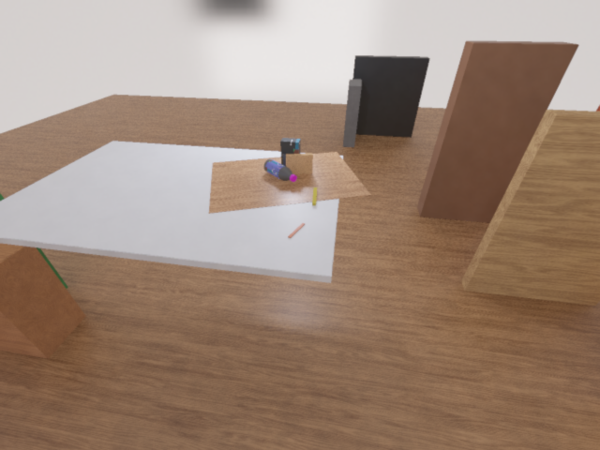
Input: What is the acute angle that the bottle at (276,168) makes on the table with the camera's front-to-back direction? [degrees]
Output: 42
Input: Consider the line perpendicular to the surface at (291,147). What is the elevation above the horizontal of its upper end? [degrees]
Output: 0
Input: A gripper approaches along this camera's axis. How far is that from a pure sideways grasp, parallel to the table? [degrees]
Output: 37
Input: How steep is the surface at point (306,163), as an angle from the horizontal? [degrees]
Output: 90
